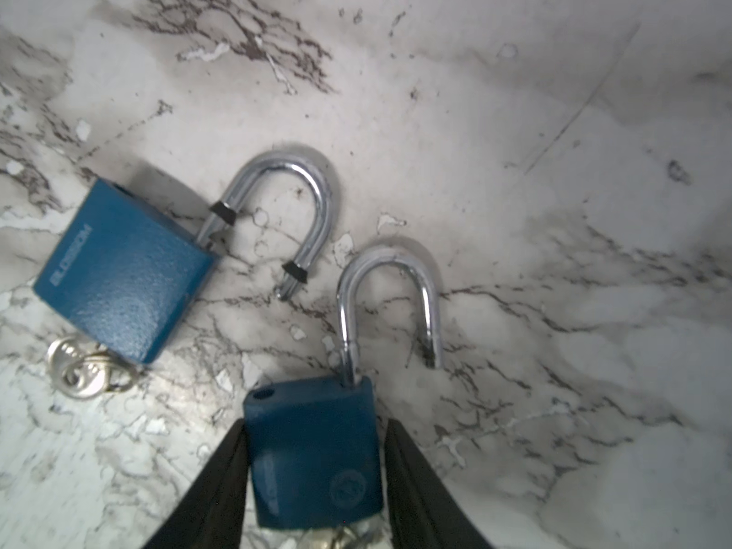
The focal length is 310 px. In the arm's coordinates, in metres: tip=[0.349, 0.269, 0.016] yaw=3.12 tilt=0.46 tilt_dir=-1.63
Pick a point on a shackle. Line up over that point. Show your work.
Shackle: pixel (276, 161)
Spot straight below the gripper: (319, 438)
Error right in the image: about -0.012 m
Error up in the image: about 0.078 m
Image right, in the arm's axes = (cos(yaw), sin(yaw)) = (cos(3.12), sin(3.12)) = (-1.000, 0.022)
Image up, in the arm's axes = (-sin(yaw), cos(yaw)) = (-0.022, -1.000)
Move = error right * image right + error up * image up = -0.012 * (-1.000, 0.022) + 0.078 * (-0.022, -1.000) = (0.010, -0.078) m
New position = tip + move = (0.349, 0.269) + (0.010, -0.078) = (0.359, 0.191) m
Distance to move = sqrt(0.010^2 + (-0.078)^2) = 0.079 m
Lined up before the move (within 0.02 m)? 0.079 >= 0.02, so no
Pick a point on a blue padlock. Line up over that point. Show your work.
Blue padlock: pixel (309, 420)
Spot straight below the gripper: (319, 438)
Error right in the image: about -0.003 m
Error up in the image: about 0.010 m
Image right, in the arm's axes = (cos(yaw), sin(yaw)) = (cos(3.12), sin(3.12)) = (-1.000, 0.022)
Image up, in the arm's axes = (-sin(yaw), cos(yaw)) = (-0.022, -1.000)
Move = error right * image right + error up * image up = -0.003 * (-1.000, 0.022) + 0.010 * (-0.022, -1.000) = (0.003, -0.010) m
New position = tip + move = (0.349, 0.269) + (0.003, -0.010) = (0.352, 0.259) m
Distance to move = sqrt(0.003^2 + (-0.010)^2) = 0.010 m
Lined up before the move (within 0.02 m)? 0.010 < 0.02, so yes
